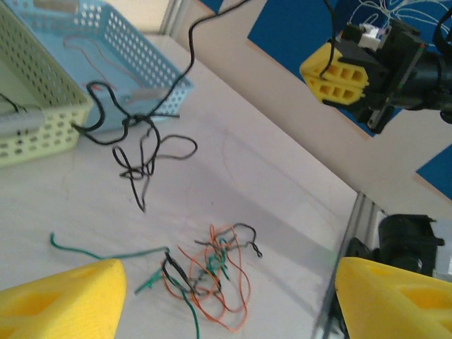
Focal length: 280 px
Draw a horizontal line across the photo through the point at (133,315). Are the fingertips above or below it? above
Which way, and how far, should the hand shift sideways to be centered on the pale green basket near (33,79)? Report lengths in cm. 28.2 to the left
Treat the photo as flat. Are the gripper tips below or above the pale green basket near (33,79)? below
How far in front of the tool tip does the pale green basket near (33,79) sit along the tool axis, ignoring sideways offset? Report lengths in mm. 342
